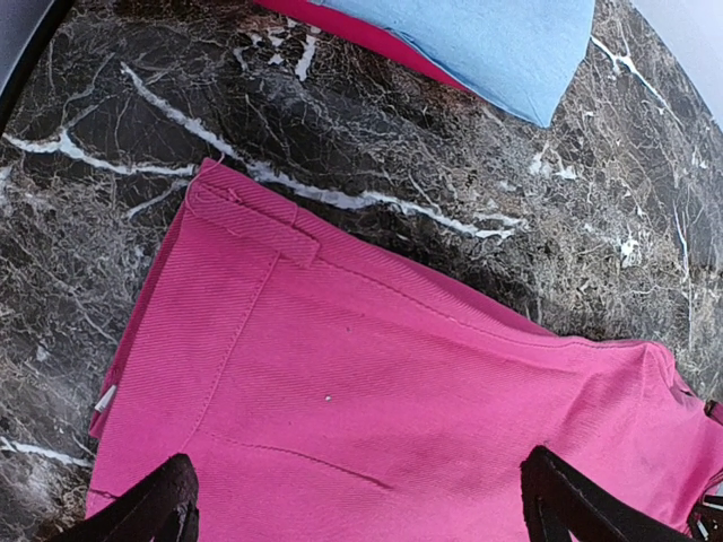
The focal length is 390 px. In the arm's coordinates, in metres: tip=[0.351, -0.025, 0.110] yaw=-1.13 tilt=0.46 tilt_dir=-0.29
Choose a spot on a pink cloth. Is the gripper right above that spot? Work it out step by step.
Pink cloth: at (347, 395)
Spot straight below the gripper: (300, 377)
Error right in the image: about 0.022 m
Error up in the image: about -0.012 m
Image right, in the arm's axes = (cos(yaw), sin(yaw)) = (cos(-1.13), sin(-1.13)) = (0.427, -0.904)
Image up, in the arm's axes = (-sin(yaw), cos(yaw)) = (0.904, 0.427)
Move = error right * image right + error up * image up = 0.022 * (0.427, -0.904) + (-0.012) * (0.904, 0.427) = (-0.001, -0.025) m
New position = tip + move = (0.351, -0.025) + (-0.001, -0.025) = (0.350, -0.050) m
Length of the move = sqrt((-0.001)^2 + (-0.025)^2) = 0.025 m
Lined up (within 0.02 m)? 0.025 >= 0.02, so no
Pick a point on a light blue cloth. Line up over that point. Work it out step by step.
Light blue cloth: at (515, 51)
Spot straight below the gripper: (300, 377)
Error right in the image: about 0.091 m
Error up in the image: about 0.147 m
Image right, in the arm's axes = (cos(yaw), sin(yaw)) = (cos(-1.13), sin(-1.13)) = (0.427, -0.904)
Image up, in the arm's axes = (-sin(yaw), cos(yaw)) = (0.904, 0.427)
Move = error right * image right + error up * image up = 0.091 * (0.427, -0.904) + 0.147 * (0.904, 0.427) = (0.172, -0.019) m
New position = tip + move = (0.351, -0.025) + (0.172, -0.019) = (0.523, -0.044) m
Length of the move = sqrt(0.172^2 + (-0.019)^2) = 0.173 m
Lined up before moving (within 0.02 m)? 0.173 >= 0.02, so no
